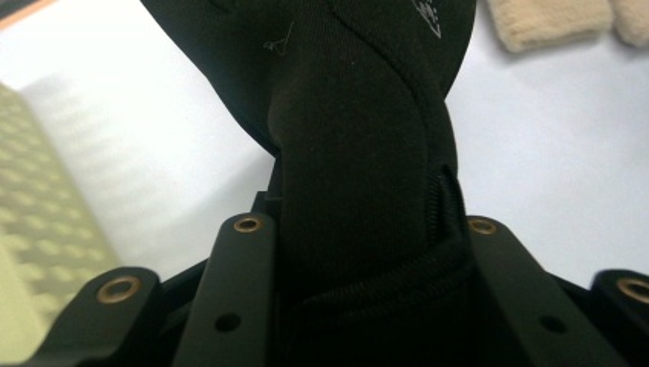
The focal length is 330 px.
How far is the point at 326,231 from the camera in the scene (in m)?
0.073

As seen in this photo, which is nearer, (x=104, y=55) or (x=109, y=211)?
(x=109, y=211)

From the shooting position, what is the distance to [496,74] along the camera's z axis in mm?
229

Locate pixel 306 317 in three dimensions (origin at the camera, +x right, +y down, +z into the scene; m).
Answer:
(-0.004, 0.027, 0.068)

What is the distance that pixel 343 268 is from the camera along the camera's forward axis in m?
0.071

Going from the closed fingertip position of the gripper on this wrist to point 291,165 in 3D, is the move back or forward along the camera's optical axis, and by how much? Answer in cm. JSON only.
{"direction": "back", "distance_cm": 3.0}

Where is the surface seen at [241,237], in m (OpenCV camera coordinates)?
(-0.019, 0.012, 0.076)

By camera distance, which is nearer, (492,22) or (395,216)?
(395,216)

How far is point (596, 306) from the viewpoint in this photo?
63 millimetres

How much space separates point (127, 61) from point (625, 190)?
348mm

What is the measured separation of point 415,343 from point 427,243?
2.0 cm

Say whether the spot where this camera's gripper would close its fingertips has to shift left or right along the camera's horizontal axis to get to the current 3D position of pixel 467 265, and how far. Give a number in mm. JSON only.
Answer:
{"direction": "right", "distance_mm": 25}

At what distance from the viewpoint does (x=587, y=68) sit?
0.746 feet

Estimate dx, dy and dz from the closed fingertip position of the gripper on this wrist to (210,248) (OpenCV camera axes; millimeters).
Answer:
(-75, 44, 96)

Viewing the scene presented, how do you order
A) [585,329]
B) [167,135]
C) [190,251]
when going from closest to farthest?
[585,329] < [190,251] < [167,135]

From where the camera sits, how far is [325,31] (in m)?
0.078

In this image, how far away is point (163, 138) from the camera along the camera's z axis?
226mm

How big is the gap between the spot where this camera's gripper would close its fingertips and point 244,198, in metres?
0.119

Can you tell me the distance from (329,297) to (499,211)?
171 millimetres

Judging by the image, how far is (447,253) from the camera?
0.069m

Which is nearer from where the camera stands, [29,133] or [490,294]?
[490,294]

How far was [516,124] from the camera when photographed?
0.218 metres

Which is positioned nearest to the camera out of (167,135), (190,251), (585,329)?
(585,329)

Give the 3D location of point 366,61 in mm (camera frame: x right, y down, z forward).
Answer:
(9, -28, 75)

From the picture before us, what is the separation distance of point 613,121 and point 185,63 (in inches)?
11.66

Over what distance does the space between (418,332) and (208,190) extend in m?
0.176

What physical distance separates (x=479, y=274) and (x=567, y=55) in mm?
240
